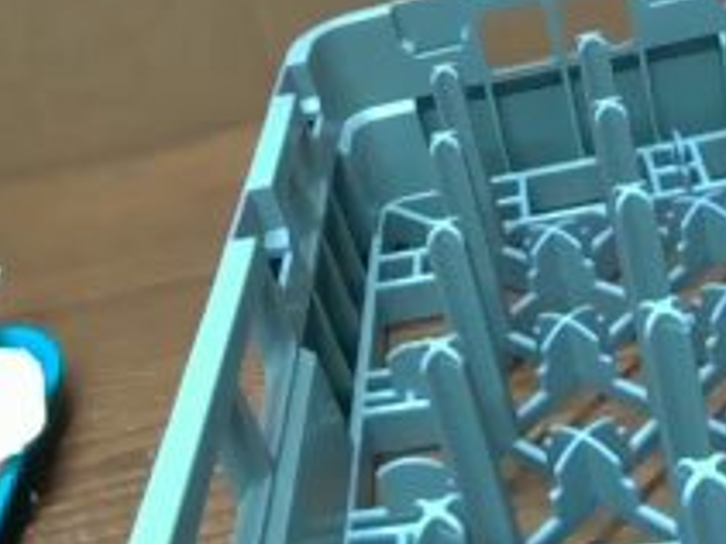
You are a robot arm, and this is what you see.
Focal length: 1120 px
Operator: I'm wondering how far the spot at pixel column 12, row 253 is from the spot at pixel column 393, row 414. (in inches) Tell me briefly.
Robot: ~11.8 inches
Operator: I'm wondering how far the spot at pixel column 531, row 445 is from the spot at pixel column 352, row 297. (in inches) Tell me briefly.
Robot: ~3.8 inches
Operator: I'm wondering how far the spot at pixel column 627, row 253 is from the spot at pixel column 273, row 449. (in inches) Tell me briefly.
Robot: ~5.0 inches
